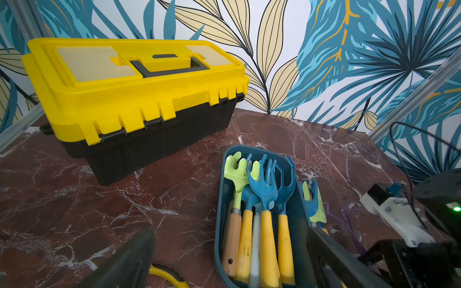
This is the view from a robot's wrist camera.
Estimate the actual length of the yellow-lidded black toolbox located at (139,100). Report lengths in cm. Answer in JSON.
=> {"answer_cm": 33.9}
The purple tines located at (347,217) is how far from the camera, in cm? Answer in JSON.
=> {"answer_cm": 39.7}
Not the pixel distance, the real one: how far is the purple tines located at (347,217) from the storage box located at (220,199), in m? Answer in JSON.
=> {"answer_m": 0.343}
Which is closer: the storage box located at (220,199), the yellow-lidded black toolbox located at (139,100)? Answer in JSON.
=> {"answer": "yellow-lidded black toolbox"}
